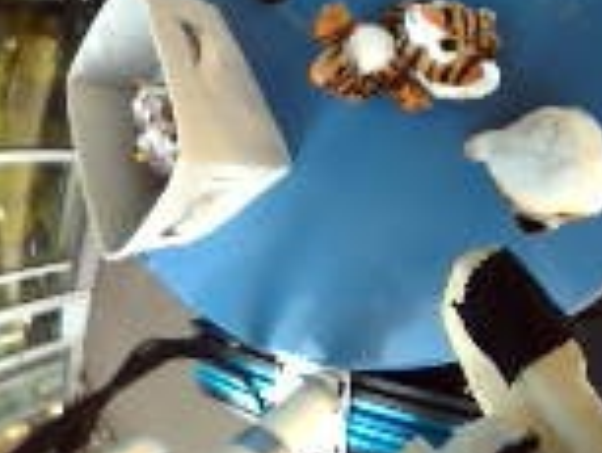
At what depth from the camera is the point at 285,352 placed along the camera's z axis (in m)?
0.409

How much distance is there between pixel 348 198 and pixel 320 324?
164 mm

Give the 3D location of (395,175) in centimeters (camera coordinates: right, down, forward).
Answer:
(9.9, -5.6, 30.9)

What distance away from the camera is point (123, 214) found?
1.306 feet

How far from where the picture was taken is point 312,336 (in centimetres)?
37.9

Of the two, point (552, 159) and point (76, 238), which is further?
point (76, 238)

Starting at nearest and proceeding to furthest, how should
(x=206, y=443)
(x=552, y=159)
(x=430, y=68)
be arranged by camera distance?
(x=552, y=159) < (x=430, y=68) < (x=206, y=443)

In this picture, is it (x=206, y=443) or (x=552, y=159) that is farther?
(x=206, y=443)

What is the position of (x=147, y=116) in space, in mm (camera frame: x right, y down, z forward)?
(-219, -166, 400)

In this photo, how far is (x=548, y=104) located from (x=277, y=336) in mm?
431

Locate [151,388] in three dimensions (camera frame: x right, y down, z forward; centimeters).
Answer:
(-133.4, 137.1, 220.4)

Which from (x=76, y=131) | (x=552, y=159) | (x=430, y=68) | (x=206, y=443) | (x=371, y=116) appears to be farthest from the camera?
(x=206, y=443)

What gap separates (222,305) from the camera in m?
0.467

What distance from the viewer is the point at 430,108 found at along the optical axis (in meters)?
0.284

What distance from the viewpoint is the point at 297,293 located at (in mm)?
386

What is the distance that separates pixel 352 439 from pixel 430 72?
1.649ft

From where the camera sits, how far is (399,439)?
1.167 feet

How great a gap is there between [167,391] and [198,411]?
0.387m

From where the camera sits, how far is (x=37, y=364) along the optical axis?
2656 millimetres

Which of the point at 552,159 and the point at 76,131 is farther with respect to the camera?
the point at 76,131

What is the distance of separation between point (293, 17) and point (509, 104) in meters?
0.281

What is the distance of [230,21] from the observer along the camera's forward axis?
412 millimetres
